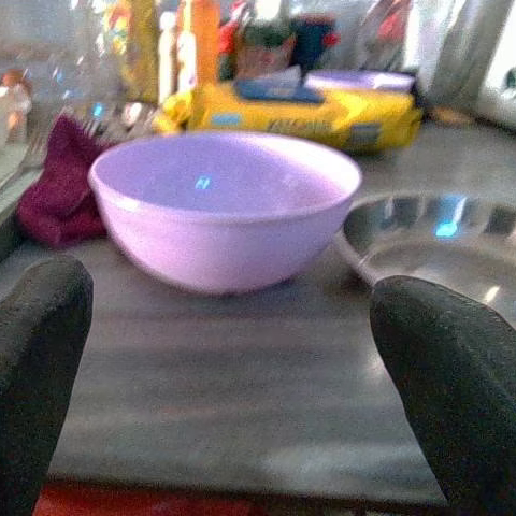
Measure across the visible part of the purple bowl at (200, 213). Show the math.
True size: about 11.7 cm
Endpoints: (101, 213), (347, 213)
Size in the image = 347 - 101 = 246 px
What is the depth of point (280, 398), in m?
0.173
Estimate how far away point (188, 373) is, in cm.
18.4
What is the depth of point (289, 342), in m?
0.202
